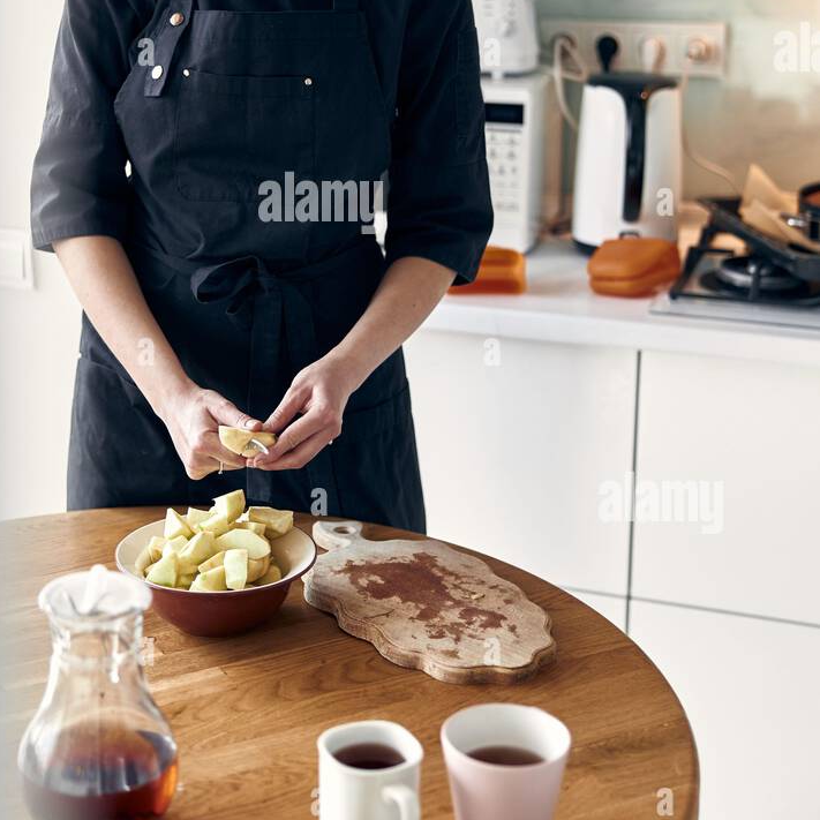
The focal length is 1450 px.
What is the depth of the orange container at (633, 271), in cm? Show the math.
Edge pixels: (586, 266), (681, 266)
Actual size ≈ 14.3 cm
Size in pixels = 681 - 586 = 95 px
Depth = focal length · actual size / size in pixels = 1450 · 14.3 / 95 = 218.3 cm
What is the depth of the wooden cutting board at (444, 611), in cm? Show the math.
Edge pixels: (310, 568), (553, 652)
Actual size ≈ 20.3 cm
Size in pixels = √((553 - 310)² + (652 - 568)²) = 257 px
Depth = focal length · actual size / size in pixels = 1450 · 20.3 / 257 = 114.5 cm
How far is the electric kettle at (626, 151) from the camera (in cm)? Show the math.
Edge pixels: (603, 73), (595, 248)
Actual size ≈ 28.4 cm
Size in pixels = √((603 - 595)² + (248 - 73)²) = 175 px
Depth = focal length · actual size / size in pixels = 1450 · 28.4 / 175 = 235.3 cm
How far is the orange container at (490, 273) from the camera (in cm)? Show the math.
Edge pixels: (453, 287), (526, 287)
Actual size ≈ 11.1 cm
Size in pixels = 526 - 453 = 73 px
Depth = focal length · actual size / size in pixels = 1450 · 11.1 / 73 = 220.5 cm
